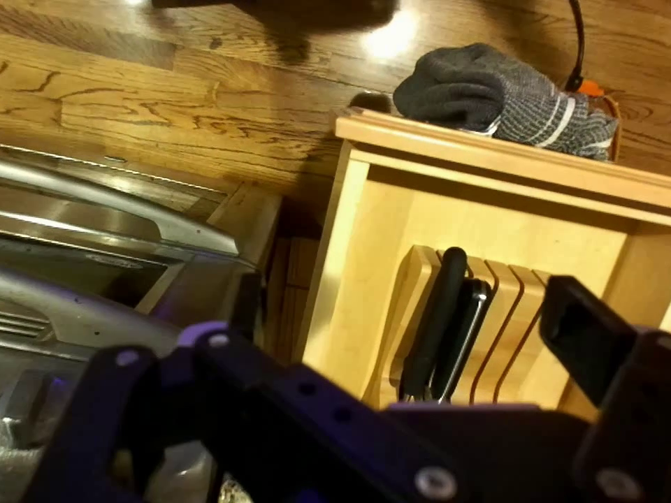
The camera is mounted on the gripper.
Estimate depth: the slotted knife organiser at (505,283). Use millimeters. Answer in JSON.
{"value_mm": 449}
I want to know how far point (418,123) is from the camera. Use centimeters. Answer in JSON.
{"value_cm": 35.5}
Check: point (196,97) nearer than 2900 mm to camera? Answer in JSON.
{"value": true}
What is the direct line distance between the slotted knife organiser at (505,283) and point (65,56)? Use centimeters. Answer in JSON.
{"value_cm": 111.3}
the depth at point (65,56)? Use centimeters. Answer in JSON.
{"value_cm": 112.4}
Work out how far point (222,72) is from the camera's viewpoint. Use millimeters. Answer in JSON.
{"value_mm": 1155}
